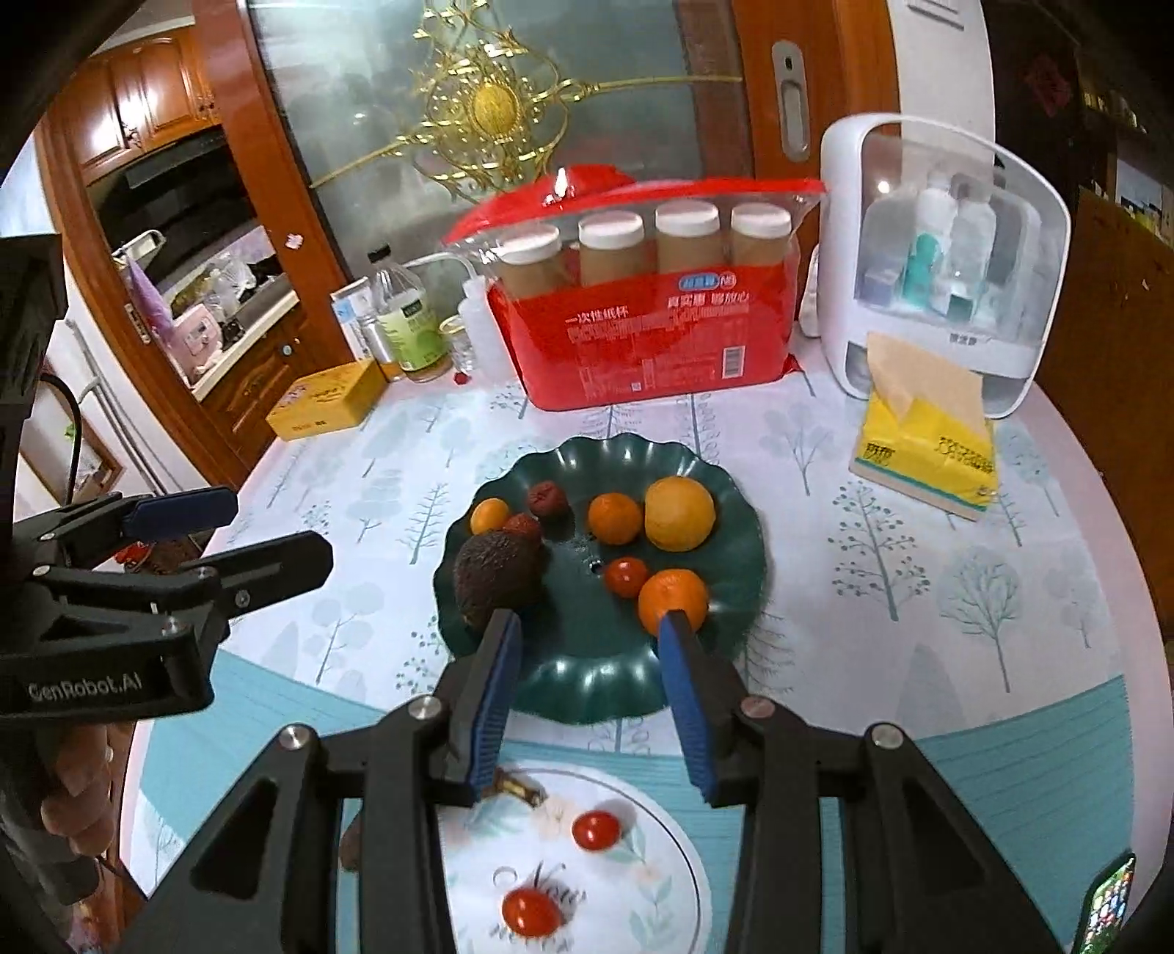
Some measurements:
Q: Suppose the planner flips the frame vertically. Which side, right or left, holds the yellow tissue pack at (927, 439)?
A: right
Q: Which should a helper touch first if told to work through the objects from left to right in this photo, the yellow tissue pack at (927, 439) or the red tomato at (596, 829)?
A: the red tomato
